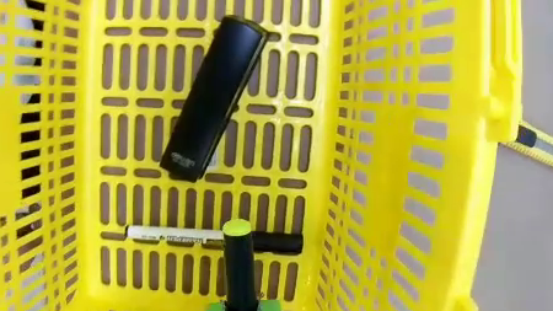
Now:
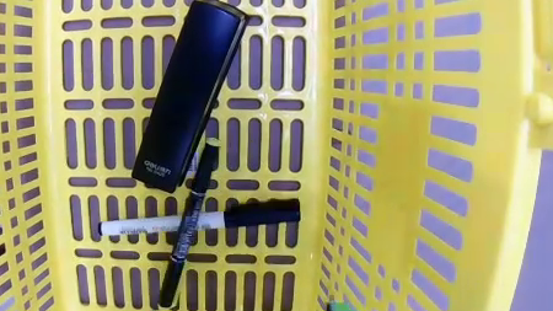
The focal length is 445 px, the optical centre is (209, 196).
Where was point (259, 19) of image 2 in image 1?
[278, 35]
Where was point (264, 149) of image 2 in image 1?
[277, 150]
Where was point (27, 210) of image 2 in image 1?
[63, 192]
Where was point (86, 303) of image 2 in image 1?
[107, 282]
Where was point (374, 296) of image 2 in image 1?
[365, 275]
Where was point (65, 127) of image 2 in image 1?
[101, 120]
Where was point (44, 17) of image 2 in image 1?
[90, 22]
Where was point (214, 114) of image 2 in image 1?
[234, 117]
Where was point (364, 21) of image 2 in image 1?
[367, 41]
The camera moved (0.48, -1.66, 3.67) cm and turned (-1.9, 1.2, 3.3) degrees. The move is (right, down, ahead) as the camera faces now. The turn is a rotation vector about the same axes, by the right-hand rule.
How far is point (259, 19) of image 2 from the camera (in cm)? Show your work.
Match in image 1: (278, 35)
Lens distortion: too large to triangulate
Depth by eye ≈ 26.4 cm
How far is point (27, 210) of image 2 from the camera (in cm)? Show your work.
Match in image 1: (63, 192)
Lens distortion: too large to triangulate
Depth by eye ≈ 27.6 cm
